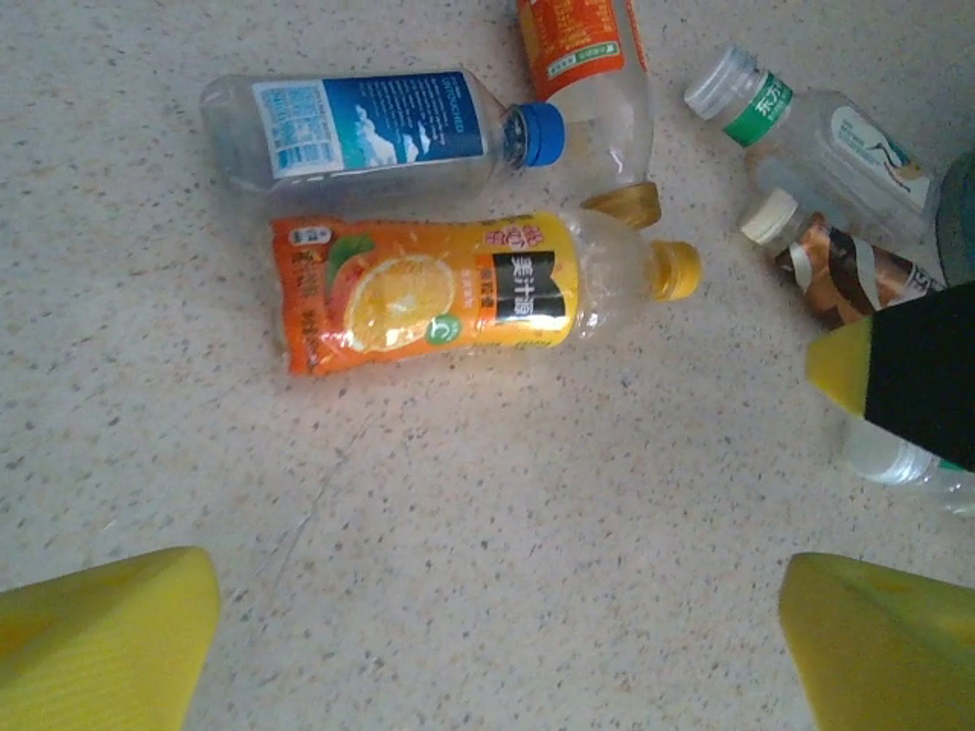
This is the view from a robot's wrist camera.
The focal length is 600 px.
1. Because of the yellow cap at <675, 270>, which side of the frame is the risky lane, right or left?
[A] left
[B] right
B
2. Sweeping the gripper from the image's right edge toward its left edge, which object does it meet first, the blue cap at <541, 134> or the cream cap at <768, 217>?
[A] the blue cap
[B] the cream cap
B
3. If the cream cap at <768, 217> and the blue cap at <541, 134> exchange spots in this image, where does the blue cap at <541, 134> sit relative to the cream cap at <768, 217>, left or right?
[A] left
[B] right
B
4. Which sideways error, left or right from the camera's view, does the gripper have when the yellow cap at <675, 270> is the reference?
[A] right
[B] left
B
